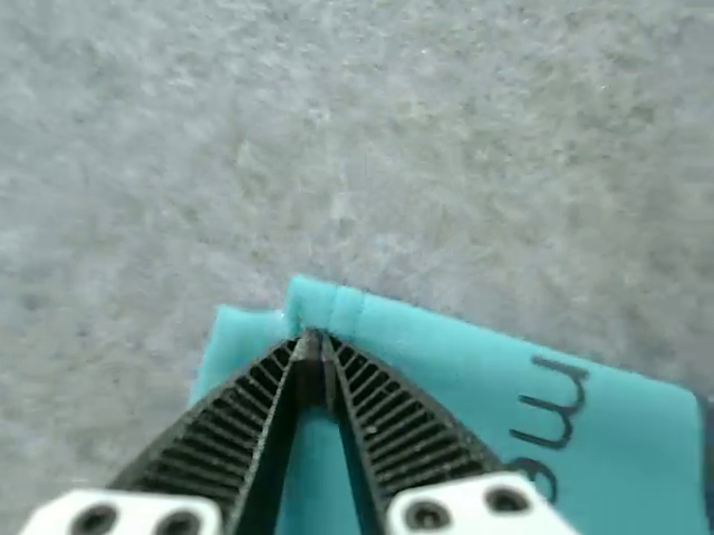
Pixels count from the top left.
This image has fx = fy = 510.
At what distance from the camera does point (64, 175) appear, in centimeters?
~13.8 centimeters

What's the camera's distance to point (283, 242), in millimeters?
~131 millimeters

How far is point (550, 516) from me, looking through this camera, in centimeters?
~7.0 centimeters

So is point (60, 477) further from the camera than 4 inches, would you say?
yes

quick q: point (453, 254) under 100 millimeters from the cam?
no

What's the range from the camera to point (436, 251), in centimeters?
~12.8 centimeters

